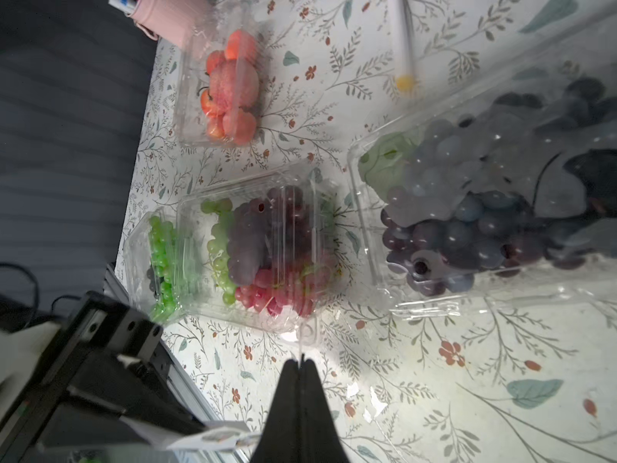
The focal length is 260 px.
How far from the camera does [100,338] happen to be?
0.168 meters

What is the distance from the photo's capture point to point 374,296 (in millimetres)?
253

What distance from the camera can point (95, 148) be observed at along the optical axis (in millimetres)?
621

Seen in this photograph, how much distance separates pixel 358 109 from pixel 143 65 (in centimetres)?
66.1

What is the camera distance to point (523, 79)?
19.5cm

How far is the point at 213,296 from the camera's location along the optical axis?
0.411 meters

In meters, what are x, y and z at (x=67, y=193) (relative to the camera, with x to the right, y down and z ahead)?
(-0.575, -0.085, 0.603)

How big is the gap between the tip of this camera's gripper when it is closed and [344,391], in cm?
20.2

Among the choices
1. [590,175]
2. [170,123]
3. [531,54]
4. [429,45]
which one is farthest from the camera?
[170,123]

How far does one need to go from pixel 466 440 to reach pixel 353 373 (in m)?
0.098

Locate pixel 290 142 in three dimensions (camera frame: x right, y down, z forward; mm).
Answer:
(-23, -106, 331)

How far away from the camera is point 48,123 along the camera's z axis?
549 millimetres

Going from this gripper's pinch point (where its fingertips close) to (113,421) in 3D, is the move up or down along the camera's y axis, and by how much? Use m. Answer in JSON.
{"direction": "down", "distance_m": 0.049}

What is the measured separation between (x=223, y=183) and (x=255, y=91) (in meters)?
0.139

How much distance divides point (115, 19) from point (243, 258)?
0.684m

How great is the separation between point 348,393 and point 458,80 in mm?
288

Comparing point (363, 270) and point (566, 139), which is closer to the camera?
point (566, 139)

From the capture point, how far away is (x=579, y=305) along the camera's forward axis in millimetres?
171

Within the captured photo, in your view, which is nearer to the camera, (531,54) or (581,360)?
(581,360)

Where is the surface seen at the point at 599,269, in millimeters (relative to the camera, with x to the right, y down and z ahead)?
(139, 17, 127)

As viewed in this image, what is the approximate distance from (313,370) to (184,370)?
0.457 m

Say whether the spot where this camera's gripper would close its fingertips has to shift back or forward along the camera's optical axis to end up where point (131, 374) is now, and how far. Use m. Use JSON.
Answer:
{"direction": "forward", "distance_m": 0.060}

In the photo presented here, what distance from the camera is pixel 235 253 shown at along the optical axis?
0.958 ft

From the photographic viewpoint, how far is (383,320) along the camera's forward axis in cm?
24.7

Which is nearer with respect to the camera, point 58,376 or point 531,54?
point 58,376

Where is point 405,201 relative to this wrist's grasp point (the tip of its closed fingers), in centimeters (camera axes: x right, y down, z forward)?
(6.8, -6.9, 8.4)

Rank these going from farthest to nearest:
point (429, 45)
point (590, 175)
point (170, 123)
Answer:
point (170, 123) > point (429, 45) > point (590, 175)
